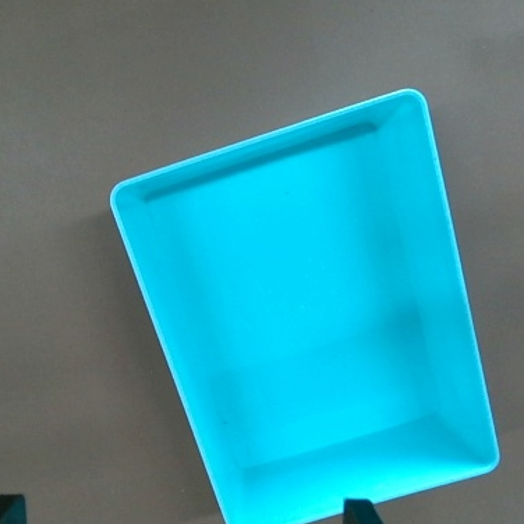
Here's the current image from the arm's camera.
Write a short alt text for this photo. An empty bright blue bin sits at an angle on a plain grey surface, seen from above.
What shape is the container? It is rectangular with rounded corners.
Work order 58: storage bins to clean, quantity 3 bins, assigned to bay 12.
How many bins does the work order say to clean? The work order says to clean 3 bins.
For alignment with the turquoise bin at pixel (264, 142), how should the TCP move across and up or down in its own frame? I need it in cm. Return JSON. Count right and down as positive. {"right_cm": 4.3, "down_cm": -16.0}
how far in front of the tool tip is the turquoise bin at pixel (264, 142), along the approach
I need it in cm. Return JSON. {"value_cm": 26.6}
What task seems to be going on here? A gripper seems to be positioned over an empty container, perhaps to pick it up or to place something in it, but the exact task isn't clear.
